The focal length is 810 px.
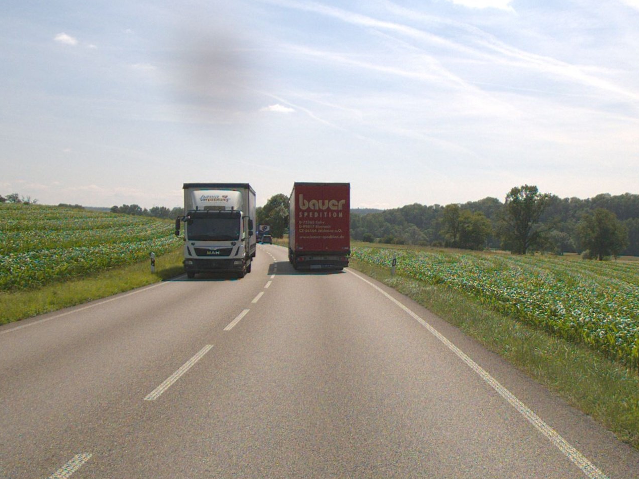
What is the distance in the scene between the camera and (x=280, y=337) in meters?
12.7

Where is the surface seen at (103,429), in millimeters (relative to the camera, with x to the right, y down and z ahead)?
(-1723, 1448, 6613)

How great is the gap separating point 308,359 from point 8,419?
4.15 m

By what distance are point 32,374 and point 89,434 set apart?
129 inches

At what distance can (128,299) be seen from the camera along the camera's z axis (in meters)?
20.8

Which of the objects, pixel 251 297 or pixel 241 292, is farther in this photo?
pixel 241 292

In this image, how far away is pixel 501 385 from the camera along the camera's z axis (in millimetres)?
8554

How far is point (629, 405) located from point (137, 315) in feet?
37.7

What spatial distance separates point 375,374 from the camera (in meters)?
9.30

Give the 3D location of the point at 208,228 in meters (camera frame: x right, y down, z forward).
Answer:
(-4.49, -0.40, 33.24)

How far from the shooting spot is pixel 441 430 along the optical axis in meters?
6.60

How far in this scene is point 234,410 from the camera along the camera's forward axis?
24.3 feet

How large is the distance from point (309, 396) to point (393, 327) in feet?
20.9

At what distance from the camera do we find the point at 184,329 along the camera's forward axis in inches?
555

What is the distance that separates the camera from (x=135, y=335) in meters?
13.2

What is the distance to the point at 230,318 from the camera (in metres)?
16.0

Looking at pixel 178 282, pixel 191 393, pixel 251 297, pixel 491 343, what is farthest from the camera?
pixel 178 282

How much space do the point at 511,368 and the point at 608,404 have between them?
7.81ft

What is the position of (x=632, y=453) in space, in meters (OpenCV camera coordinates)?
(2.29, 1.50, 5.86)

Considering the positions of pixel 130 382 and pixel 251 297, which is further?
pixel 251 297

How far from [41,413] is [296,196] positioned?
29249mm

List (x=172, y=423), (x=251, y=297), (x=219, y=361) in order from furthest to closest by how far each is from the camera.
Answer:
(x=251, y=297) → (x=219, y=361) → (x=172, y=423)

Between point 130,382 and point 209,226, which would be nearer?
point 130,382
